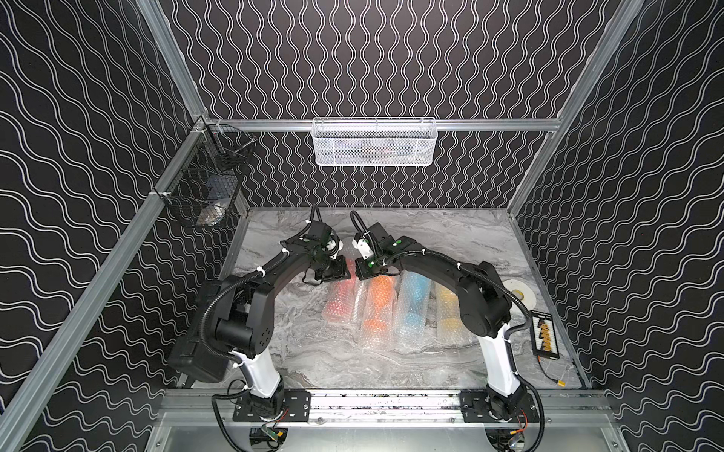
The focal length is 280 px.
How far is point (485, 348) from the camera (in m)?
0.605
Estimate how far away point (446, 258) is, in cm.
61.0
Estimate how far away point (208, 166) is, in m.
1.007
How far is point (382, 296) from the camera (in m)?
0.876
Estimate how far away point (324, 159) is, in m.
0.922
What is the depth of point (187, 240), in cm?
87.4
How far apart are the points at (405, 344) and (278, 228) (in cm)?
67.5
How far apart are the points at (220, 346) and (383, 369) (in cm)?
48.5
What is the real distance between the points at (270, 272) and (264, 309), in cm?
8.5
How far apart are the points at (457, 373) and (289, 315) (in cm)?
54.8
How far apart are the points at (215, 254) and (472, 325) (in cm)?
90.9
